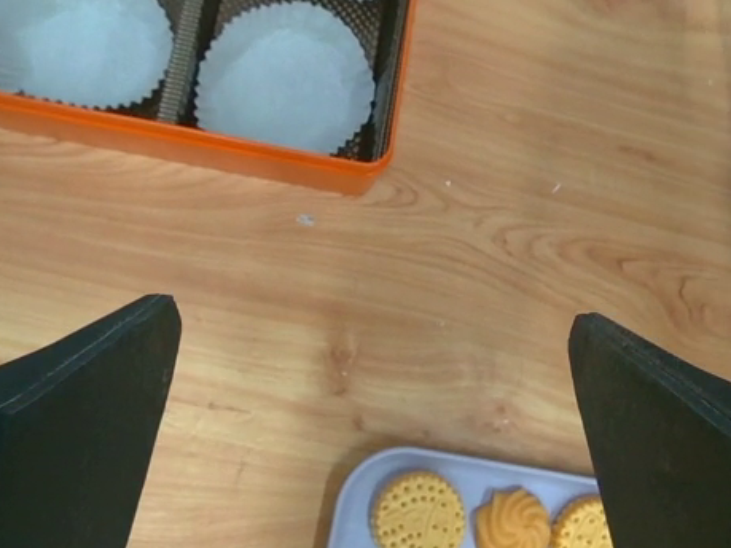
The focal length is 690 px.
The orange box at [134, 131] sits 211 millimeters from the gripper's fingertips.
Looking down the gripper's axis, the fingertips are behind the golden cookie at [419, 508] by 34 millimeters.
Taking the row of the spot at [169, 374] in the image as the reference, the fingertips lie above it.
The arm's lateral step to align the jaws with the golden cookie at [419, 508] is 23 millimeters right.
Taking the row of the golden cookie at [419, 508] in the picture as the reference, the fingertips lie above it.
